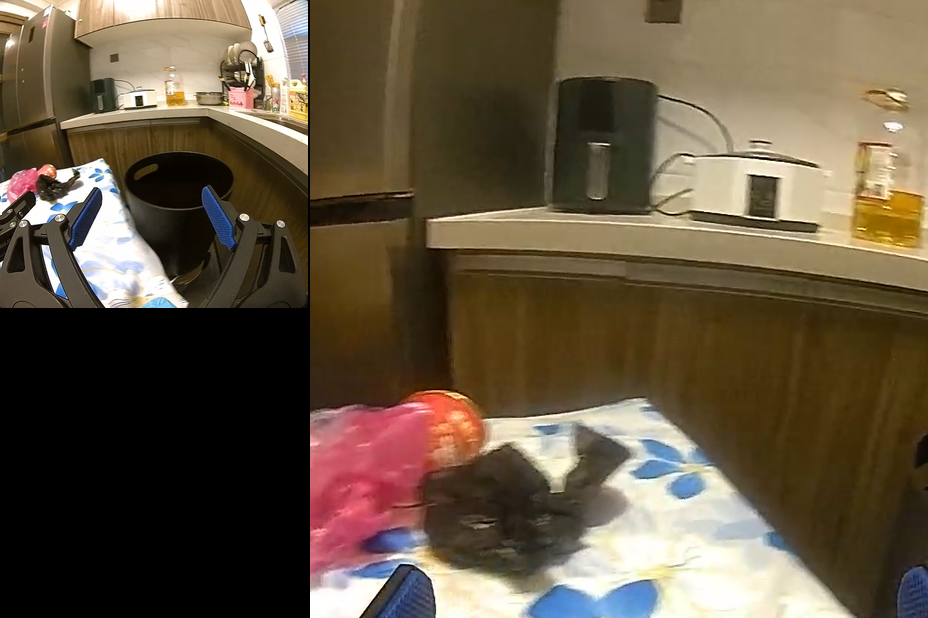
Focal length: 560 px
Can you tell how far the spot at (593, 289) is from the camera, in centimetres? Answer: 90.3
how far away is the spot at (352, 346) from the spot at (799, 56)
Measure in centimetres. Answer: 117.6
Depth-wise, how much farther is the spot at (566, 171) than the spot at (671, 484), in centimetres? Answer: 73.7
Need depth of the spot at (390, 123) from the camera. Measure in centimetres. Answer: 79.2
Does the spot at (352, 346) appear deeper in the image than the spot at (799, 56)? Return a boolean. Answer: false
